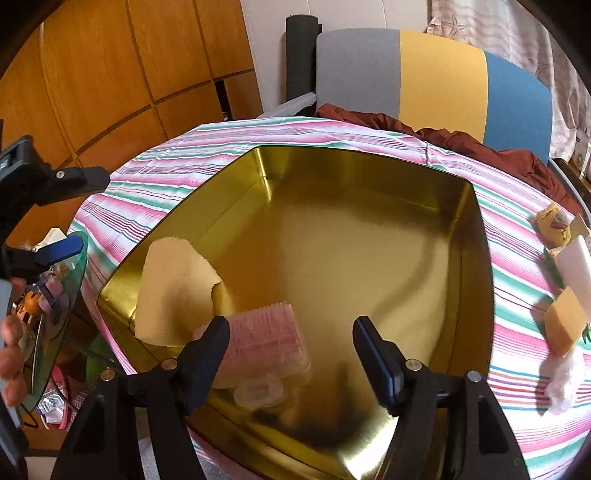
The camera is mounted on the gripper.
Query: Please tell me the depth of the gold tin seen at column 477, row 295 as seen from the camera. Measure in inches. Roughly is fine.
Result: Depth: 5 in.
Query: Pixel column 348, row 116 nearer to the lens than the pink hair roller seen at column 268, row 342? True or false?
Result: false
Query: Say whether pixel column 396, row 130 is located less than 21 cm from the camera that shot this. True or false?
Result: false
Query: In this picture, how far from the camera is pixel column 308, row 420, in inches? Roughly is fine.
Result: I'd say 5 in.
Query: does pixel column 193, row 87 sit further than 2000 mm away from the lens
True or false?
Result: false
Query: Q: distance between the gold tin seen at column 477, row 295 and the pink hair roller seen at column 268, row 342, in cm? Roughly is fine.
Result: Roughly 14 cm.
